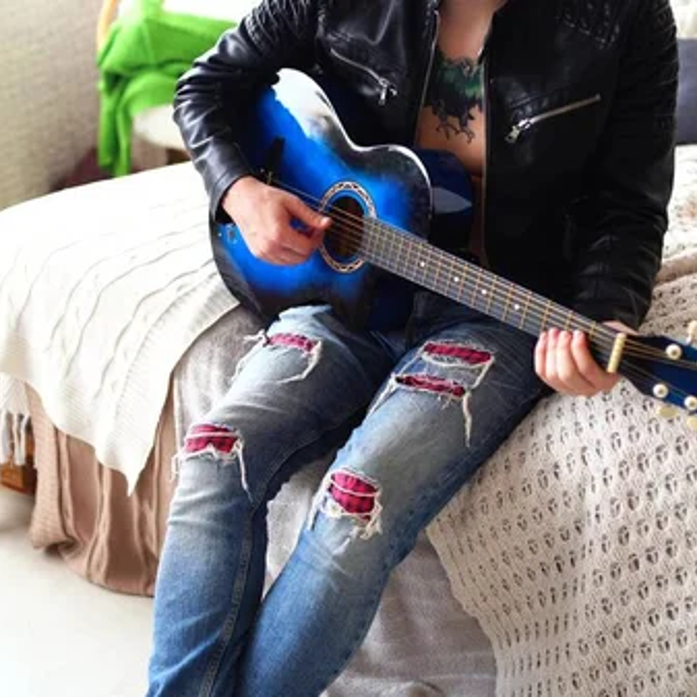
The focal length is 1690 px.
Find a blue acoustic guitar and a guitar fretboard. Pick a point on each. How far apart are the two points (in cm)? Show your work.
Blue acoustic guitar: at (402, 253), depth: about 265.5 cm
Guitar fretboard: at (470, 284), depth: about 256.4 cm
Difference in the image plane: about 11.1 cm
Depth difference = 265.5 - 256.4 = 9.1 cm
Distance = sqrt(difference in the image plane^2 + depth difference^2) = sqrt(11.1^2 + 9.1^2) = 14.4 cm
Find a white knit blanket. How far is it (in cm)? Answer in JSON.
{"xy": [71, 323], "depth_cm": 309.5}
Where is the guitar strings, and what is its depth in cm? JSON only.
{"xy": [476, 276], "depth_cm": 255.4}
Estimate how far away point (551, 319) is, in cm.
246.8
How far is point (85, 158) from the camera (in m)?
5.209
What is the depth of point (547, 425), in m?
2.624
